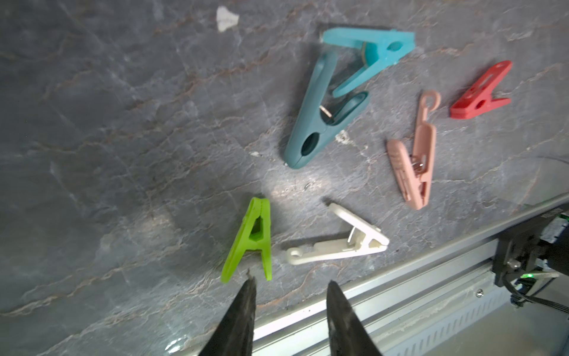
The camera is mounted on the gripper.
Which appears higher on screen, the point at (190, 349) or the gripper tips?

The gripper tips.

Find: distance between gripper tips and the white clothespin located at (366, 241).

6.7 cm.

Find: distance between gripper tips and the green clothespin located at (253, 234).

3.5 cm.

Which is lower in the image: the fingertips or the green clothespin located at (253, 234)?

The fingertips.

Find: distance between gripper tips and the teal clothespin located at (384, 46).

12.6 cm.

